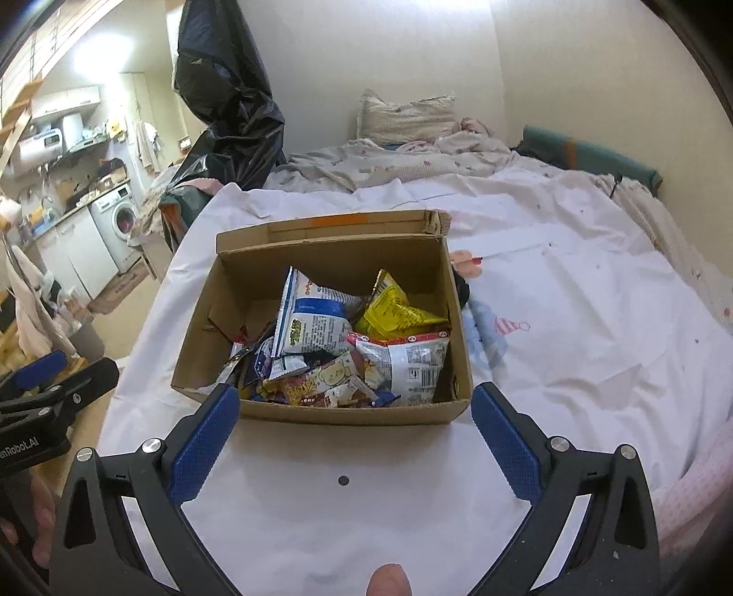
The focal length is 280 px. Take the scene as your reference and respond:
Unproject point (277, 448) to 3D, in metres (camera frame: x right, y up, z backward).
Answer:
(-0.081, -0.151, -0.263)

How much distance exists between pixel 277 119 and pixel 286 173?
0.824 ft

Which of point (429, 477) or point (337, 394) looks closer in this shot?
point (429, 477)

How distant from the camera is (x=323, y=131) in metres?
1.445

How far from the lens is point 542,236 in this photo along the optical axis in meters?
0.519

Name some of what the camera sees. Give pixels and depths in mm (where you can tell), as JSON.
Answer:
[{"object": "snack packets", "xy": [348, 348]}, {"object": "cardboard box", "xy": [321, 415], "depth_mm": 237}, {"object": "bed", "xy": [573, 321], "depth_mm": 302}]

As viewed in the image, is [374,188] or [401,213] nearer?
[401,213]

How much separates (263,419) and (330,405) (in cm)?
8.2

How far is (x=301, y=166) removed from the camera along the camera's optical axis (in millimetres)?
1041

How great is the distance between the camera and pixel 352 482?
0.749 ft

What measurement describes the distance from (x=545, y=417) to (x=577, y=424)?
41mm

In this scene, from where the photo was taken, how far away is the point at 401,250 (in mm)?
314

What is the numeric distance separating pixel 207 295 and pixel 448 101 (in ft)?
5.594

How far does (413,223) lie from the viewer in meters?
0.462

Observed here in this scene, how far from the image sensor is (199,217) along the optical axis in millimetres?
573

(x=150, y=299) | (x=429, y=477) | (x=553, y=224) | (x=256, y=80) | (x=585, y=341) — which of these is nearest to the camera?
(x=429, y=477)

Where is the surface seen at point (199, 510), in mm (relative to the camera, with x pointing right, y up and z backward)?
(-163, -214, -203)

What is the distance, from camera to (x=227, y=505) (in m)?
0.210
